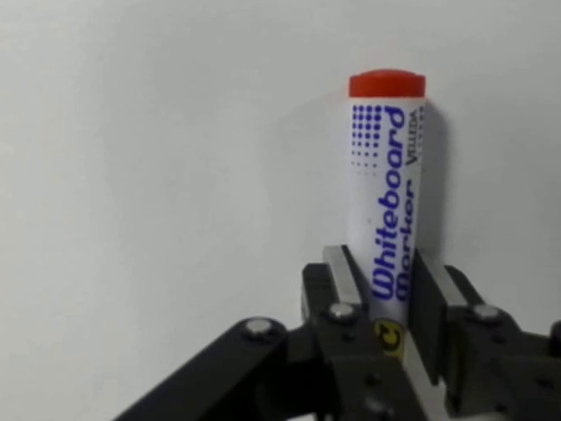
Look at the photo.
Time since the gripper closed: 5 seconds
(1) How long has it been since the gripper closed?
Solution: 5 seconds
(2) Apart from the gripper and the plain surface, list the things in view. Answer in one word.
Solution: Marker
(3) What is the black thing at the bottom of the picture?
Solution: A robot gripper
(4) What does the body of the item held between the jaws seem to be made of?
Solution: It seems to be made of plastic.
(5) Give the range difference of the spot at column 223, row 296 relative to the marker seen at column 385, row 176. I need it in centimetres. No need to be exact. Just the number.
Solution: 3
